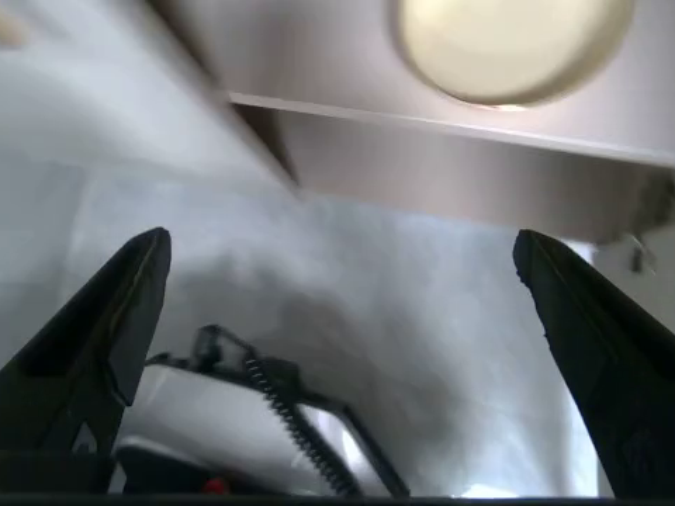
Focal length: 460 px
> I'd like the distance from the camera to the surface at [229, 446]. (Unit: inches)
About 20.1in from the camera.
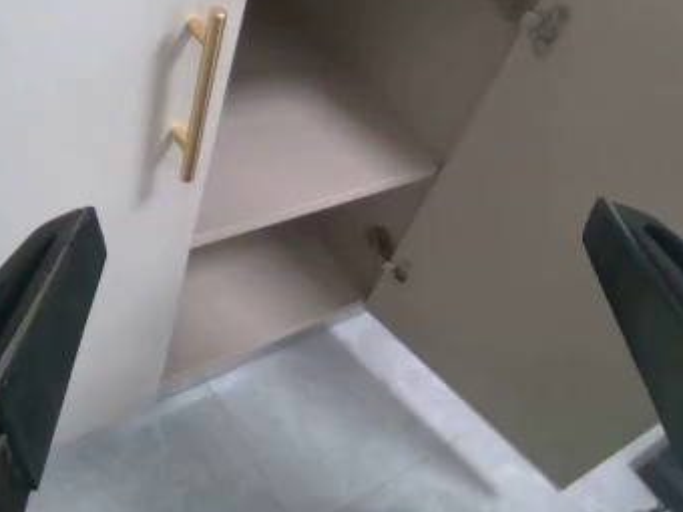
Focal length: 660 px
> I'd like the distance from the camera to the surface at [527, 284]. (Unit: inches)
About 33.8in from the camera.
